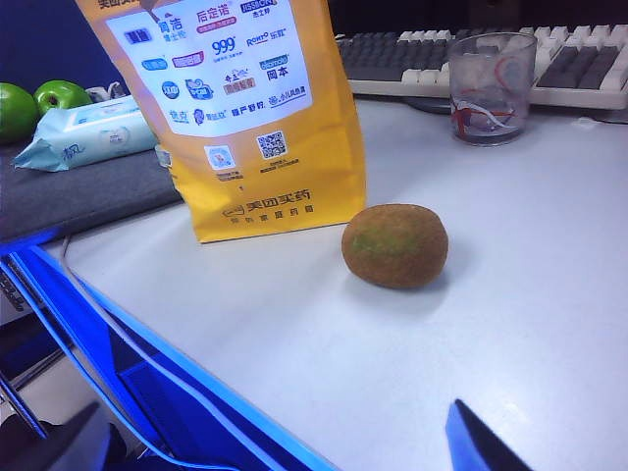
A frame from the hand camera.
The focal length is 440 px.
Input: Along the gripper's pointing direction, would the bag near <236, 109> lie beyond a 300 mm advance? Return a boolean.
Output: false
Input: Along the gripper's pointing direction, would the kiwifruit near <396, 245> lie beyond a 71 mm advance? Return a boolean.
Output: true
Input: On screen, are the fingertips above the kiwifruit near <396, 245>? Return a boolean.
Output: False.
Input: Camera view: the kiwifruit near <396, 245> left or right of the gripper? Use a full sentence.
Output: To grasp the kiwifruit near <396, 245>, the jaws have to slide right.
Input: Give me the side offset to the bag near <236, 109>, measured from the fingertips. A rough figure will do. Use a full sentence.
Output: Seen from the wrist camera, the bag near <236, 109> is offset from the fingertips by 0.05 m left.
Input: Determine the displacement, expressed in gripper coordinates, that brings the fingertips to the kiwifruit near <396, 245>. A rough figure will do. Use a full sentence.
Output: It's 0.05 m right, 0.07 m down and 0.17 m forward in the gripper's frame.
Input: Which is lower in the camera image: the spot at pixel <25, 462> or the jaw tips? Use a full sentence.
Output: In the camera image, the spot at pixel <25, 462> appears lower than the jaw tips.
